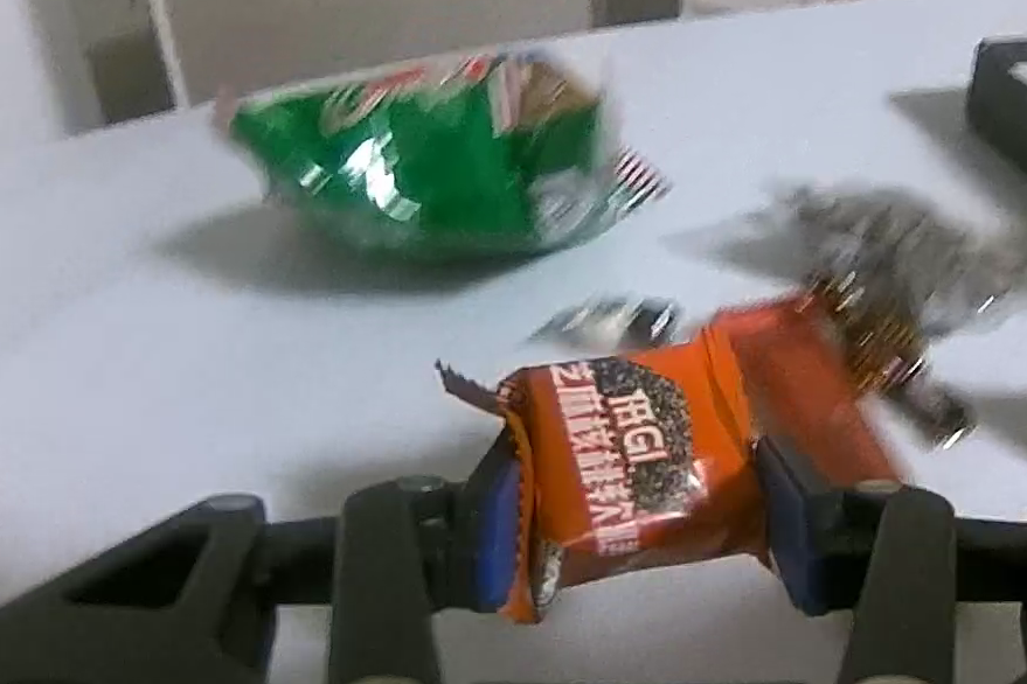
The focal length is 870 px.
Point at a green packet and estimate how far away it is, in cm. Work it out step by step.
Pixel: (487, 154)
Edge pixels: (435, 59), (458, 255)
Span in the image = sqrt((458 - 435)^2 + (255 - 59)^2) = 197 px
Real span: about 6.0 cm
Distance from the camera = focal length * real span / span in the image = 870 * 6.0 / 197 = 26.5 cm
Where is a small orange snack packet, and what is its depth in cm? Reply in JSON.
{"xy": [637, 445], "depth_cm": 13.7}
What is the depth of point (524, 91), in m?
0.247
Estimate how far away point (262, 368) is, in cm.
26.2
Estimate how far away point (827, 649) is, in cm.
18.8
